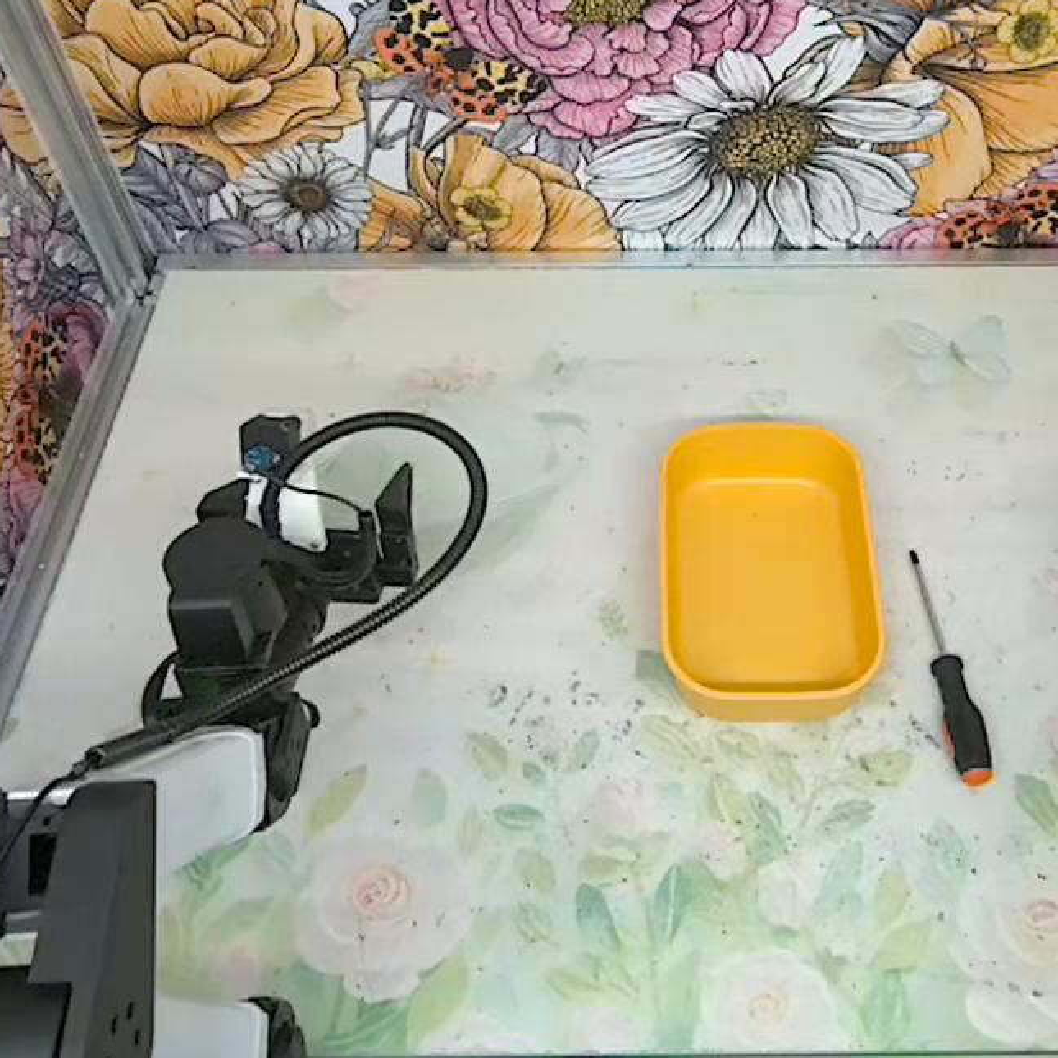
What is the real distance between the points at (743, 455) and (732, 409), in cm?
11.3
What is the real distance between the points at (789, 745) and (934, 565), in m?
0.195
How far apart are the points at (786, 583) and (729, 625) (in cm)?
6.3
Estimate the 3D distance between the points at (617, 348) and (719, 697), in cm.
39.9
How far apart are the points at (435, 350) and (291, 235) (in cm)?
22.3
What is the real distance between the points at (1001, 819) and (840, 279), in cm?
55.0
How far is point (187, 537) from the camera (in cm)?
71.9
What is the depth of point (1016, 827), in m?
0.882
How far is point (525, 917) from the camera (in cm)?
84.2
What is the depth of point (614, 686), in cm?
95.2
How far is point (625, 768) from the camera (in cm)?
91.3
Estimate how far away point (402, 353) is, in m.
1.166
